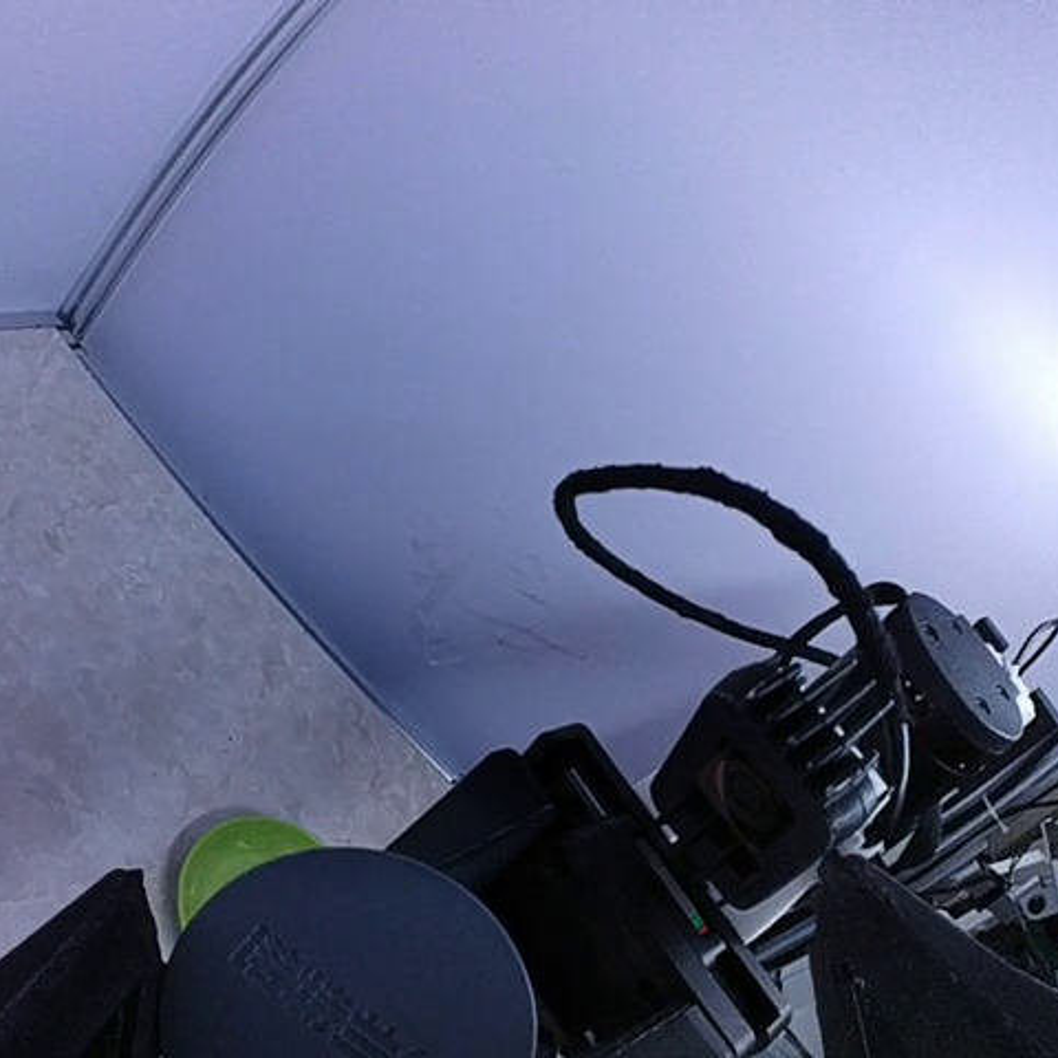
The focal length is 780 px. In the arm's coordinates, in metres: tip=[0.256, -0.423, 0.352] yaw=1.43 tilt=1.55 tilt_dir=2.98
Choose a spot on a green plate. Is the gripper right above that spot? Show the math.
Green plate: at (236, 847)
Where the gripper would land: (468, 925)
Error right in the picture ≈ 0.093 m, after correcting for the viewing angle (in raw pixels, the point is left of the landing spot)
Error up in the picture ≈ 0.250 m
Picture right, in the arm's axes = (cos(yaw), sin(yaw)) = (cos(1.43), sin(1.43)) = (0.140, 0.990)
Picture up, in the arm's axes = (-sin(yaw), cos(yaw)) = (-0.990, 0.140)
Move = error right · picture right + error up · picture up = 0.093 · (0.140, 0.990) + 0.250 · (-0.990, 0.140) = (-0.234, 0.127) m
Target = tip + move = (0.256, -0.423) + (-0.234, 0.127) = (0.022, -0.296) m
Length of the move = √((-0.234)² + 0.127²) = 0.266 m
Lined up (within 0.02 m)? 0.266 ≥ 0.02, so no
